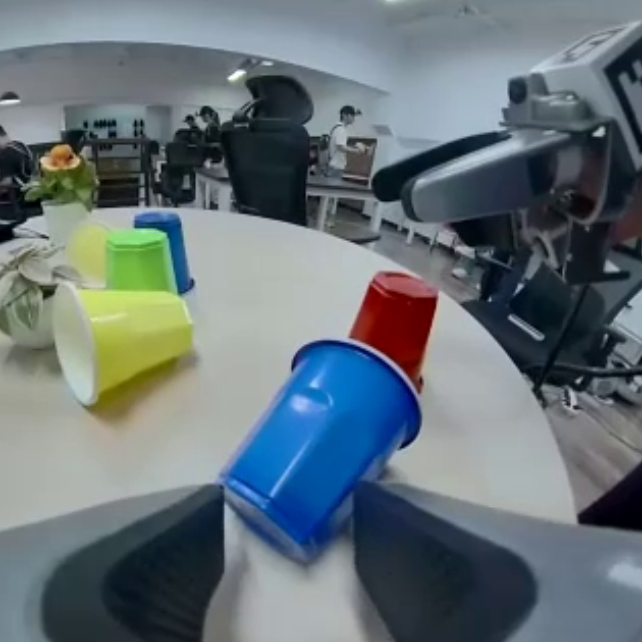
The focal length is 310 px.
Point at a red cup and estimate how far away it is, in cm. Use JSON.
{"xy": [396, 318], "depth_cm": 19.1}
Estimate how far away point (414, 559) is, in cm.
7.8
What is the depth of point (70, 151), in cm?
34.8
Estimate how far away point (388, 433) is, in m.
0.13
